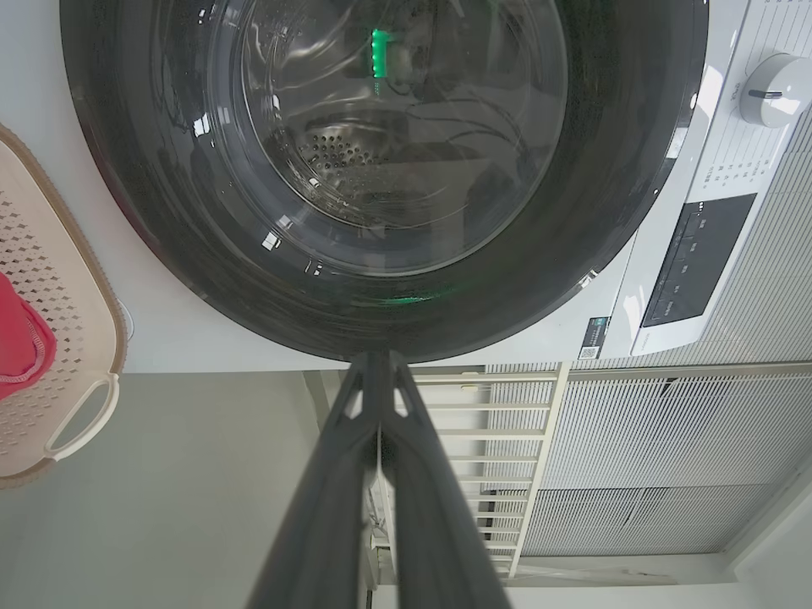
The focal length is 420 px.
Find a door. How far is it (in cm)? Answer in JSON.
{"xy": [115, 169], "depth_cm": 33.8}
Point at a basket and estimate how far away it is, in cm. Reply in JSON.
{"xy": [82, 246], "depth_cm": 40.6}
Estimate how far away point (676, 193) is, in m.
0.38
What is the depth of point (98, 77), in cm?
30.3
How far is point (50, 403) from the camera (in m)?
0.40
